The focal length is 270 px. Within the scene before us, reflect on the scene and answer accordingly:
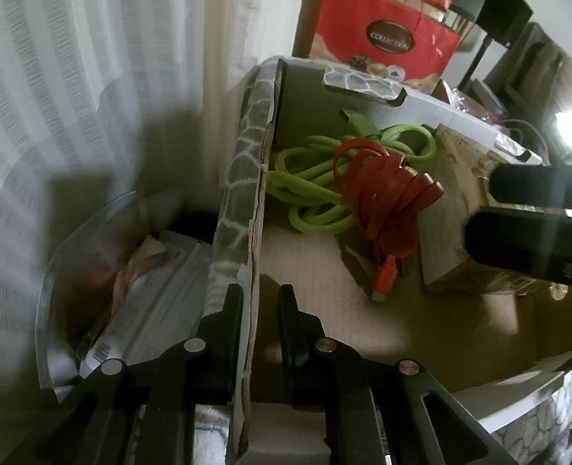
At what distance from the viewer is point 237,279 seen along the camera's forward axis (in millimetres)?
88

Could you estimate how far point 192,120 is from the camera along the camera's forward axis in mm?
318

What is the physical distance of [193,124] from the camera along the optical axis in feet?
1.071

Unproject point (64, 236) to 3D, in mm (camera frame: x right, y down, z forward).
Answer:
(-262, 6, 246)

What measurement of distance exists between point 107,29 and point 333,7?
1.434 ft

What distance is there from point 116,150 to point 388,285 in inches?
11.77

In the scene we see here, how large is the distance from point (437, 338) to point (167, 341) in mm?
339

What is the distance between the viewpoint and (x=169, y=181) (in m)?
0.389

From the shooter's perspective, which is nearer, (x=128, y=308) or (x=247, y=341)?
(x=247, y=341)

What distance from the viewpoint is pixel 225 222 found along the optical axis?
9.8cm

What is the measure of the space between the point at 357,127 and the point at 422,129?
51mm

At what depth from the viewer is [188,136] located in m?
0.338

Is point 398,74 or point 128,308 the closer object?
point 128,308

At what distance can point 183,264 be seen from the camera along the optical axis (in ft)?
1.394

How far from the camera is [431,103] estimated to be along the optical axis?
145 mm

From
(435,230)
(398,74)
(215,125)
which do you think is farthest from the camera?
(398,74)

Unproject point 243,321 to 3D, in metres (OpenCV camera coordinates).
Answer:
(-0.013, 0.028, 0.082)
